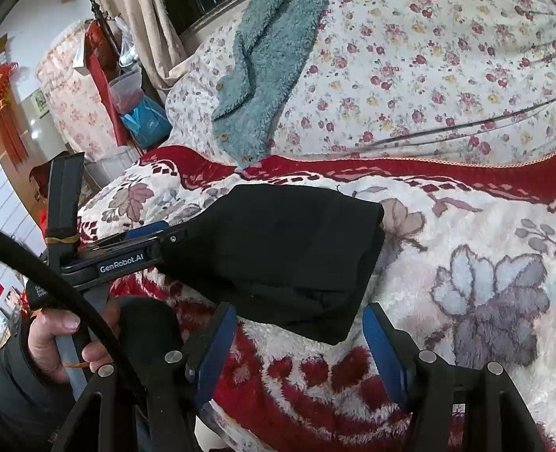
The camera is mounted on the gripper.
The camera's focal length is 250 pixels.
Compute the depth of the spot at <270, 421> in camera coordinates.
0.149 metres.
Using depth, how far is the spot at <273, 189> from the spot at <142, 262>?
0.163 metres.
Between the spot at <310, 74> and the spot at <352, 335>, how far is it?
0.582 metres.
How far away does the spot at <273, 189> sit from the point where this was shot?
0.273 metres.
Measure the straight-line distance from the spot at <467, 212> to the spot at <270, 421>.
0.308 metres.
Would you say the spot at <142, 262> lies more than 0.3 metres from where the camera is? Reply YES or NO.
NO.
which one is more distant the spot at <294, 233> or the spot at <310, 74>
The spot at <310, 74>.
